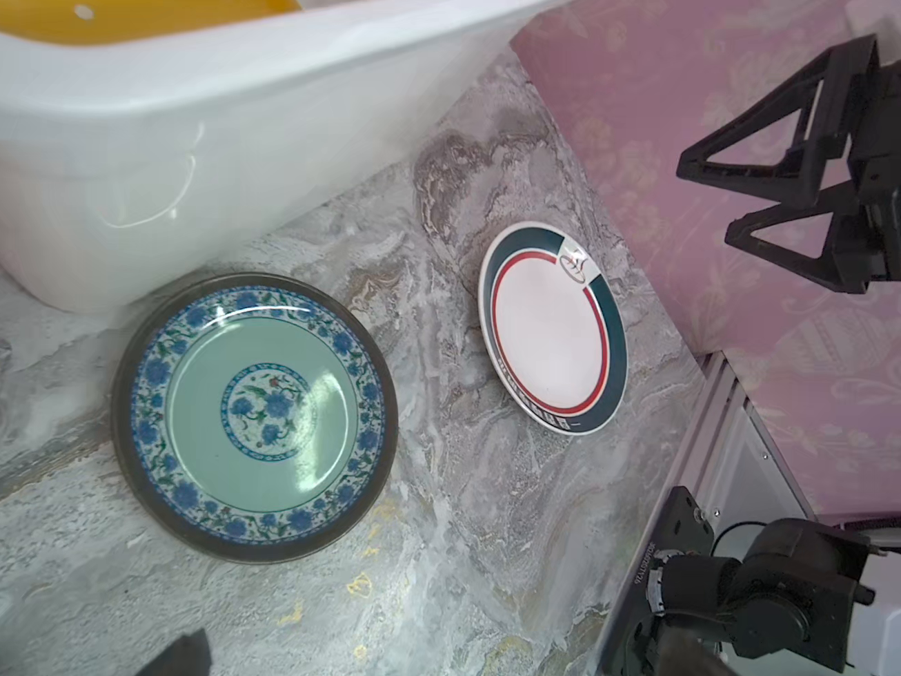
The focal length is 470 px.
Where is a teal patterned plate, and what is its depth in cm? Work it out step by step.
Pixel: (252, 391)
Edge pixels: (254, 274), (254, 561)
Span in pixels = 561 - 274 = 287 px
True span ≈ 14.8 cm
Distance from the camera = focal length * true span / span in pixels = 470 * 14.8 / 287 = 24.2 cm
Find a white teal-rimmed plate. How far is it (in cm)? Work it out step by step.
Pixel: (551, 322)
Edge pixels: (511, 226), (593, 430)
Span in pixels = sqrt((593 - 511)^2 + (430 - 226)^2) = 220 px
True span ≈ 18.1 cm
Distance from the camera = focal length * true span / span in pixels = 470 * 18.1 / 220 = 38.7 cm
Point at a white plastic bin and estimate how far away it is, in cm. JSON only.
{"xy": [22, 115], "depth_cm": 8.7}
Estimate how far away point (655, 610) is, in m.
0.400
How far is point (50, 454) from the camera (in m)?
0.215
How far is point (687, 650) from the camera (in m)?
0.085
